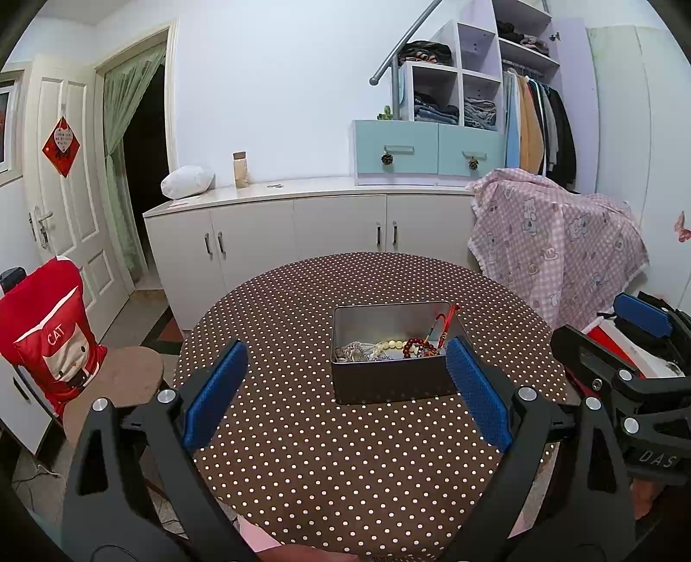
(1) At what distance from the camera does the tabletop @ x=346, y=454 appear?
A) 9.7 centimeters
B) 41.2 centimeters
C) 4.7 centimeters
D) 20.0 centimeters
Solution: D
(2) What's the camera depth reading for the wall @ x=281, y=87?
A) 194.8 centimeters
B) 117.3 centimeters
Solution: B
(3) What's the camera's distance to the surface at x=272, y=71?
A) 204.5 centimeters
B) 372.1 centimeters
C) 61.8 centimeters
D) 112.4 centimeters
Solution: D
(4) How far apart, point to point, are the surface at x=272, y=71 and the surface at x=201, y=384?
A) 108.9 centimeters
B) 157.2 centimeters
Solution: B
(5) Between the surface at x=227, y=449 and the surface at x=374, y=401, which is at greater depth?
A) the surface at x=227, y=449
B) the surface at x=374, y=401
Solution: B
